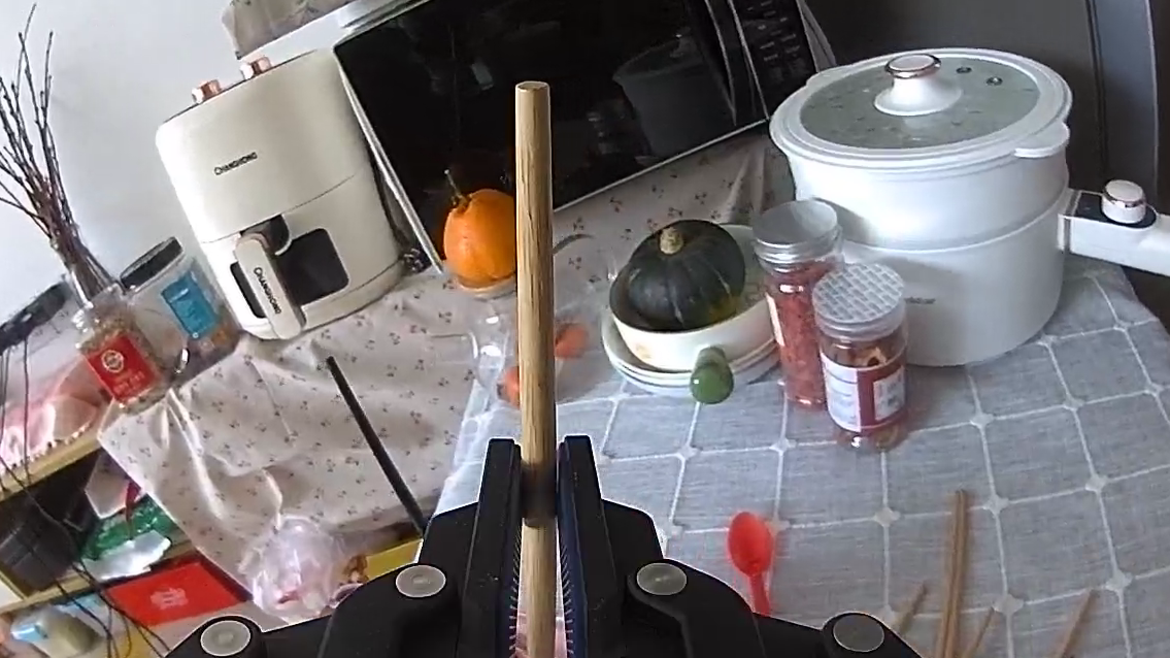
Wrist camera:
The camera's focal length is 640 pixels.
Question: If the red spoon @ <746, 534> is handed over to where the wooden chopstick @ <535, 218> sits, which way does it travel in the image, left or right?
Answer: Left.

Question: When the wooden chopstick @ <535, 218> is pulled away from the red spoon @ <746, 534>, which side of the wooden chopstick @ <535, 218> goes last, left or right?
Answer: Right.

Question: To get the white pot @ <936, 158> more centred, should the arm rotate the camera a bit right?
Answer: Yes.

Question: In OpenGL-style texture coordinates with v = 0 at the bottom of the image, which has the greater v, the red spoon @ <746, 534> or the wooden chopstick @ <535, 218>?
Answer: The wooden chopstick.

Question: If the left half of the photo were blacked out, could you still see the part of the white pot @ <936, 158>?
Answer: Yes.

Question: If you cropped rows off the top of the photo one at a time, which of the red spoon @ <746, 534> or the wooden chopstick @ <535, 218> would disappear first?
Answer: The wooden chopstick.

